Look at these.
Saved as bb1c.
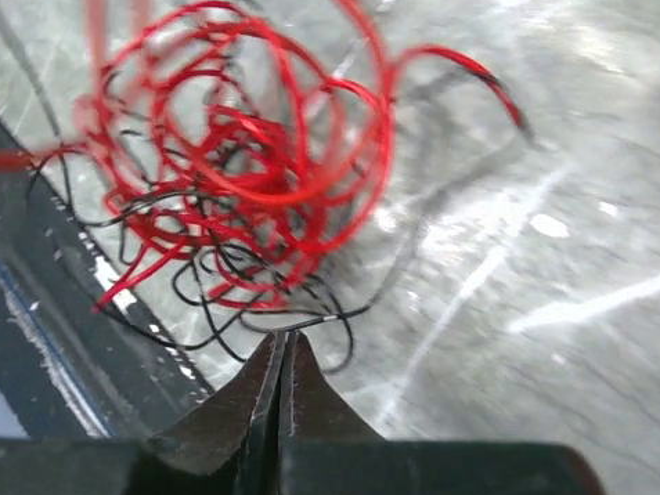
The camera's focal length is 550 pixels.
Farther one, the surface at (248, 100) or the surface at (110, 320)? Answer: The surface at (110, 320)
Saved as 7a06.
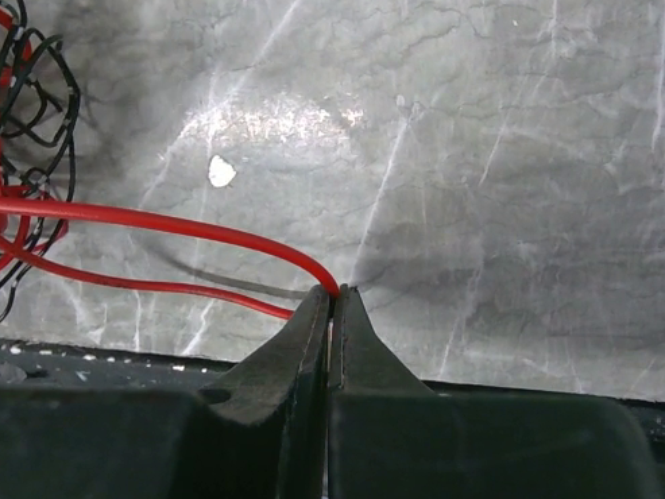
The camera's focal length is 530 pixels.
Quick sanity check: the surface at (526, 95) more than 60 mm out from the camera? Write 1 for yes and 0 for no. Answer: 1
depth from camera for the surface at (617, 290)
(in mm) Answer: Approximately 140 mm
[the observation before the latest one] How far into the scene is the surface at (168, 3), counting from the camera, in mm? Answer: Approximately 224 mm
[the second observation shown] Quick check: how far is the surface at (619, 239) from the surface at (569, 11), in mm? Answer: Approximately 58 mm
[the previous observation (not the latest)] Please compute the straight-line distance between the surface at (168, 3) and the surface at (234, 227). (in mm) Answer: Approximately 102 mm
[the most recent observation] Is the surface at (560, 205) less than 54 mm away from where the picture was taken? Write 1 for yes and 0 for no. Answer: 0
